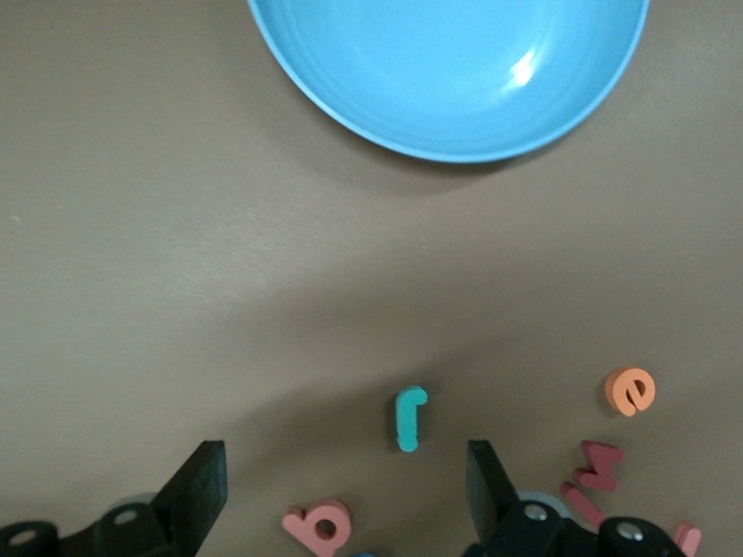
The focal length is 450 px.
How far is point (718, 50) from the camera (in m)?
0.262
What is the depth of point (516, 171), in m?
0.247
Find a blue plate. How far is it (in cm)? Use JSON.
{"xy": [439, 80], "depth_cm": 23.7}
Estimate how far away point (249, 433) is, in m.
0.231
